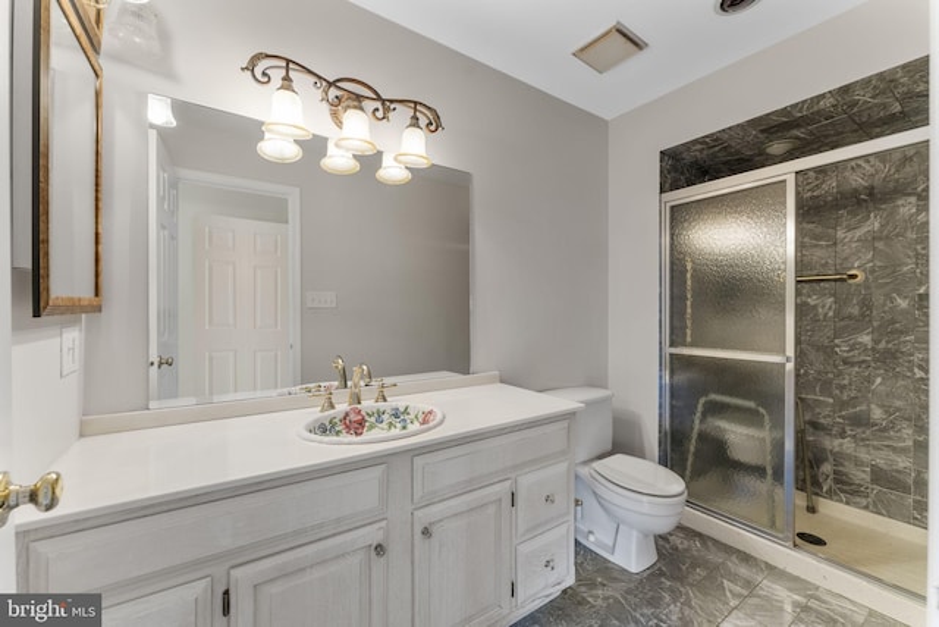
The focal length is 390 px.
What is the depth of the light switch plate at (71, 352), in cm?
104.6
